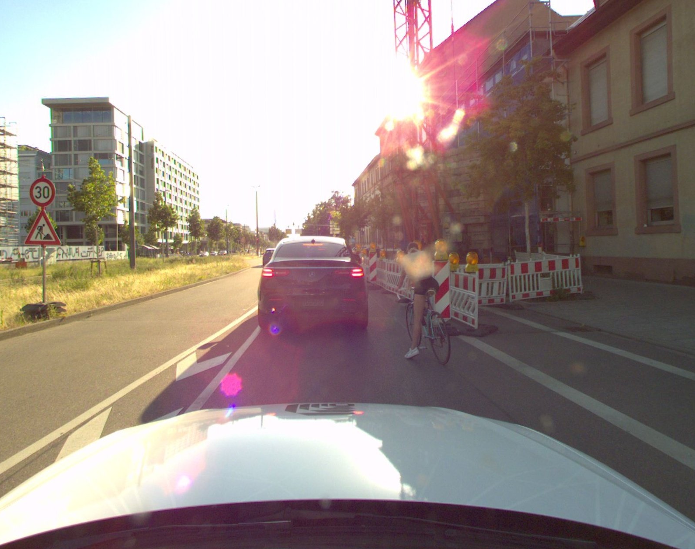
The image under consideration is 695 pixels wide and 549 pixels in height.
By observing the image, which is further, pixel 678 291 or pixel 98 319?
pixel 678 291

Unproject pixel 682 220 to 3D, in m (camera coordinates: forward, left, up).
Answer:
(11.99, -8.79, 1.47)

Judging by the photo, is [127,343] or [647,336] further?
[647,336]

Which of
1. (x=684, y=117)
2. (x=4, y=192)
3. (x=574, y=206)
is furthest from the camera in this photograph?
(x=4, y=192)

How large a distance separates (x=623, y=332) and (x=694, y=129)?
7.34 m

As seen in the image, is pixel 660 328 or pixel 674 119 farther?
pixel 674 119

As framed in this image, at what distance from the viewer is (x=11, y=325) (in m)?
7.31

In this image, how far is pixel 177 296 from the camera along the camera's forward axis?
1294cm

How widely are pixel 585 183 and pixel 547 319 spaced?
881cm

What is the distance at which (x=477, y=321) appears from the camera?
821 centimetres

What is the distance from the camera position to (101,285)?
13074 millimetres

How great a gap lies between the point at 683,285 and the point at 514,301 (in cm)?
470

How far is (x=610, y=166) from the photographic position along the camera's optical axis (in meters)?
14.3

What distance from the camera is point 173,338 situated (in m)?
6.97

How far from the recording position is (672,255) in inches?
488

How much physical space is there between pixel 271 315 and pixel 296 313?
0.49 metres

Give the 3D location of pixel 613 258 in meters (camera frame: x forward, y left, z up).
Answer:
(14.58, -8.53, 0.56)

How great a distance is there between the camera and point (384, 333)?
7718 mm

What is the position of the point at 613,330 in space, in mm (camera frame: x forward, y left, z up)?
(7838, -4528, -917)

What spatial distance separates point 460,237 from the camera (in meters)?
15.7

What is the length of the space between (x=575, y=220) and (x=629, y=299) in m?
6.55

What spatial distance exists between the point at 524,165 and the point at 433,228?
5366 mm

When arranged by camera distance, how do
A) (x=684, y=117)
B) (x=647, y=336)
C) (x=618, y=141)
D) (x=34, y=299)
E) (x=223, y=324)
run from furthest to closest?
(x=618, y=141), (x=684, y=117), (x=34, y=299), (x=223, y=324), (x=647, y=336)
